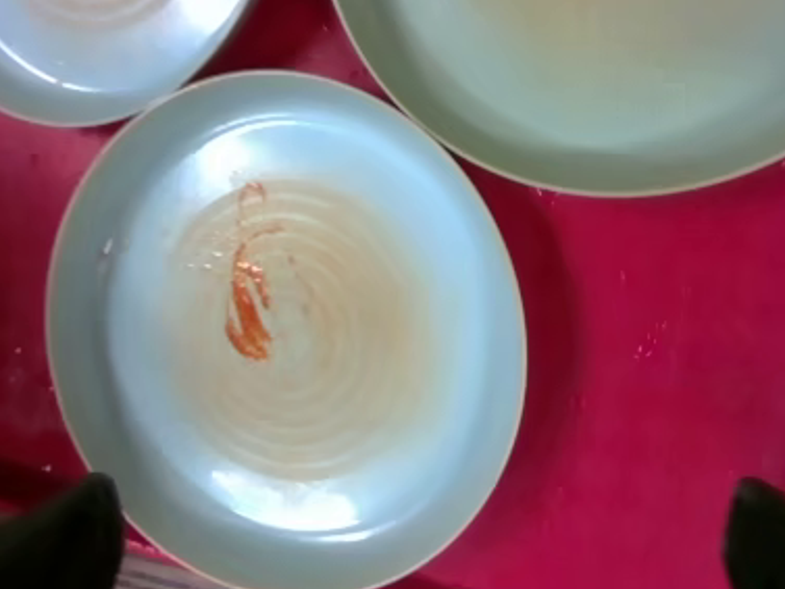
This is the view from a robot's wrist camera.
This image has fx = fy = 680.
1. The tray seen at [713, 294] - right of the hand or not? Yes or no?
Yes
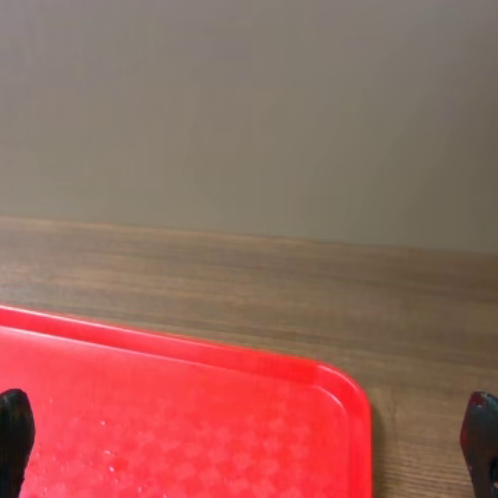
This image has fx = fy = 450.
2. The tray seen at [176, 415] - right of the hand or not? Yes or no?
No
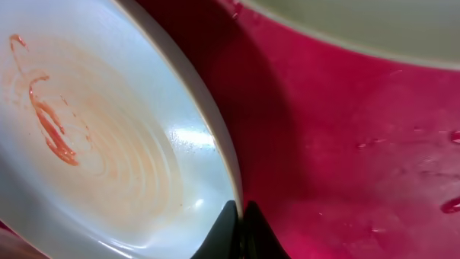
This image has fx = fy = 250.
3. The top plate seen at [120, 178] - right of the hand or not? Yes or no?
No
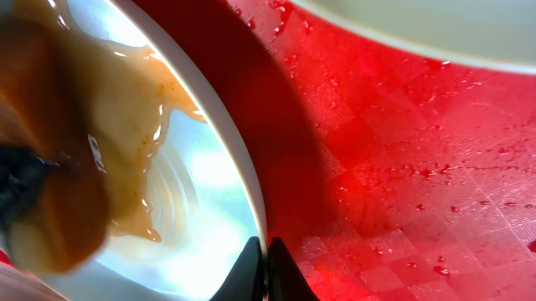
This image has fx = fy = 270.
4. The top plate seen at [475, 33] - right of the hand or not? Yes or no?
Yes
